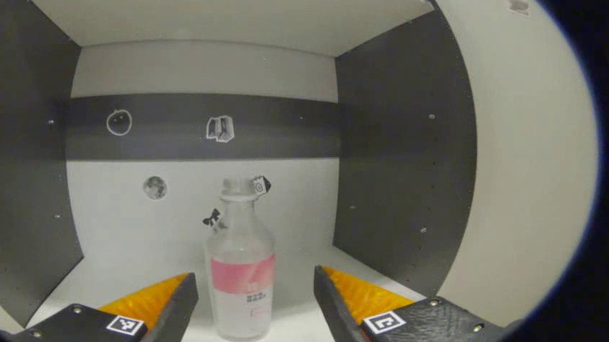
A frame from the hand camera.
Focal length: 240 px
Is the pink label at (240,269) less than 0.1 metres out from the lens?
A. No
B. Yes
A.
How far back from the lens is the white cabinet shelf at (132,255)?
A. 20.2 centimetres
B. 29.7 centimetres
B.
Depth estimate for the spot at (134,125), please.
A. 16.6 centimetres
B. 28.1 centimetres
B.
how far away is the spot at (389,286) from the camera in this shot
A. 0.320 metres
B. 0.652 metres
A.
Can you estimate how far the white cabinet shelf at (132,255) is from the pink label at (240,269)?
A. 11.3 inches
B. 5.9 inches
A.
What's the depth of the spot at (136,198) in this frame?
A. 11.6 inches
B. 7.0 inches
A.
